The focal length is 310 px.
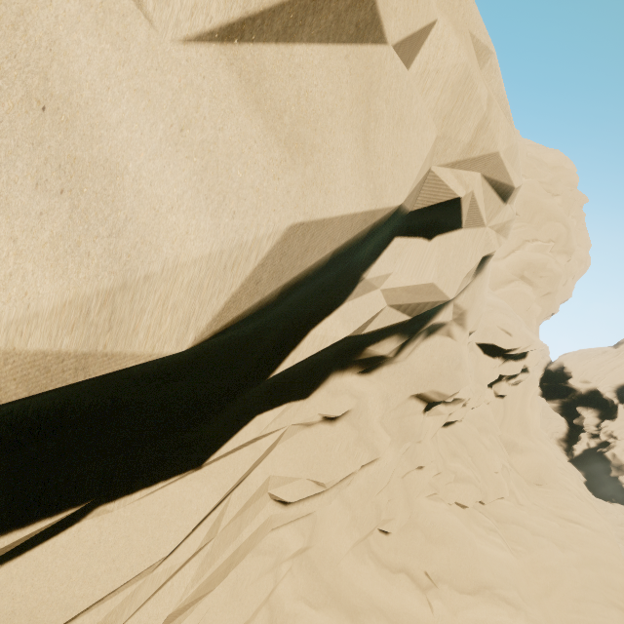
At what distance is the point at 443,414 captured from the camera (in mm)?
11125

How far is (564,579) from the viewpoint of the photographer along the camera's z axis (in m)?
13.2

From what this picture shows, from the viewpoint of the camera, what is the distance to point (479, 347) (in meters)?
12.9

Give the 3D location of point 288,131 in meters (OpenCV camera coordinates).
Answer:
(-0.13, -0.98, 1.69)

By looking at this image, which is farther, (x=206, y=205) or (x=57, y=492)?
(x=57, y=492)

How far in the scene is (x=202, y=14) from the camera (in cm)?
137

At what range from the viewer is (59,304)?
3.68ft

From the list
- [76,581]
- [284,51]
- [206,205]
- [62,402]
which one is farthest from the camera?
[76,581]

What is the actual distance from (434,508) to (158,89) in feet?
45.6

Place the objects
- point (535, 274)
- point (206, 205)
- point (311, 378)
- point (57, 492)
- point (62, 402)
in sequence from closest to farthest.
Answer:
point (206, 205), point (62, 402), point (57, 492), point (311, 378), point (535, 274)

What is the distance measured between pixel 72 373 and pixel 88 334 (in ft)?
0.67

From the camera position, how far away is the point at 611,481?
5928cm

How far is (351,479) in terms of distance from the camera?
609 centimetres

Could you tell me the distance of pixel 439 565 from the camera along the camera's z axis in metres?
10.4

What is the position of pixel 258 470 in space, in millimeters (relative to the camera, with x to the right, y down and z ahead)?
(-799, 2382, 4691)

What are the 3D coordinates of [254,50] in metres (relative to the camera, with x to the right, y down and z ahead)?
(-0.29, -1.34, 1.60)

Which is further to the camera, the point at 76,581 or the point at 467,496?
the point at 467,496

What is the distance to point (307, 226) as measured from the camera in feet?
5.82

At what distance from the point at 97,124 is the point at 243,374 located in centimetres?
233

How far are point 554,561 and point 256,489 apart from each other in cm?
1659

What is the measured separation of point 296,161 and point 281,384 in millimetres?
3384

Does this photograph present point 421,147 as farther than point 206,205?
Yes

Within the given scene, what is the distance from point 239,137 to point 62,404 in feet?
5.90
